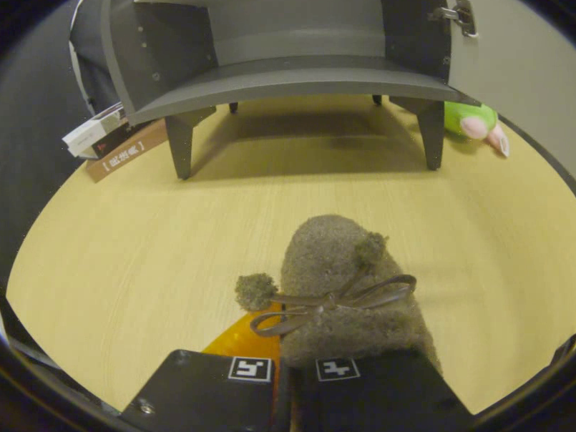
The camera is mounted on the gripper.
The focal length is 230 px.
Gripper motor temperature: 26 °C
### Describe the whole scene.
A gripper with two black fingers, each carrying a square black-and-white marker, is at a fuzzy brown item with a ribbon bow and pom-poms, with something orange beside it. Behind it, a dark grey cabinet on short legs stands on a light wood-look surface. Boxes are stacked to the left, and a green and pink soft-looking item lies to the right.

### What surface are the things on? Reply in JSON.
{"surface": "light wood-look tabletop"}

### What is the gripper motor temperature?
The gripper motor temperature is 26 °C.

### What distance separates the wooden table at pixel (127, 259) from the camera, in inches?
I'd estimate 8.6 in.

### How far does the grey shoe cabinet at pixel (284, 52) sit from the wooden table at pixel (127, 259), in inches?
19.3 in or so.

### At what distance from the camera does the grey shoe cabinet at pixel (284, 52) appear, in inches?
Depth: 14.3 in.

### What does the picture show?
A wrist-camera view shows a gripper at a fuzzy brown item with a bow, in front of a grey cabinet on a light wood-look surface.

